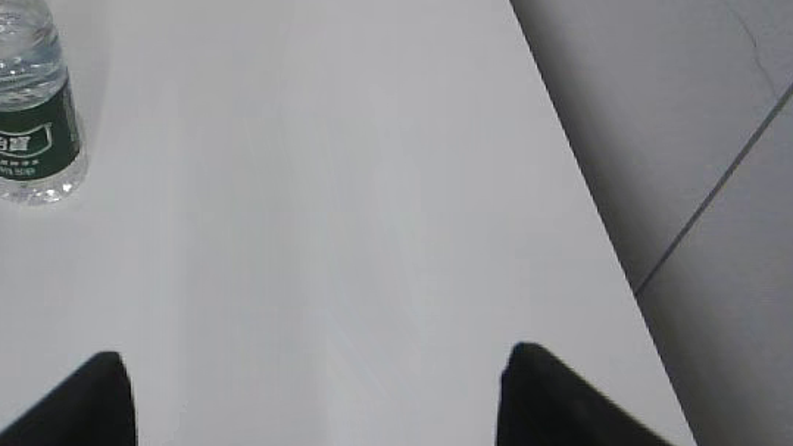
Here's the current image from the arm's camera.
Prompt: Teleop check — nudging the hand 20 centimetres forward, would it still be short of the cestbon at x=8, y=90? Yes or no?
Response: Yes

Prompt: sideways move needed to align with the cestbon at x=8, y=90? Tell me briefly.
Response: 14.8 centimetres left, approximately.

